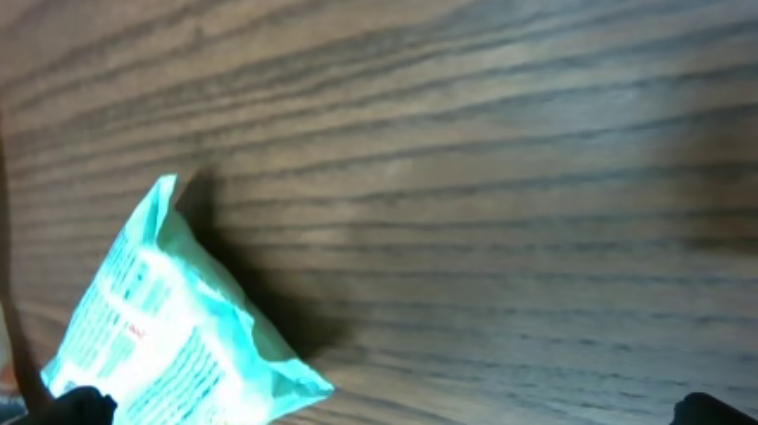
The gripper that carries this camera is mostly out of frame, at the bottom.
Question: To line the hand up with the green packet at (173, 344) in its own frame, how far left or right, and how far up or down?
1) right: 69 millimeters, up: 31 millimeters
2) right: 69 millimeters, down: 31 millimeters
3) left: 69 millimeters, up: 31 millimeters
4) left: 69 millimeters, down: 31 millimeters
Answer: 4

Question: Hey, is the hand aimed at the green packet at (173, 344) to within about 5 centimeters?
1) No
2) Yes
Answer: 1

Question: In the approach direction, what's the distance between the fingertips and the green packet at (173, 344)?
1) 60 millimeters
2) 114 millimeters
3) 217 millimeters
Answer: 1

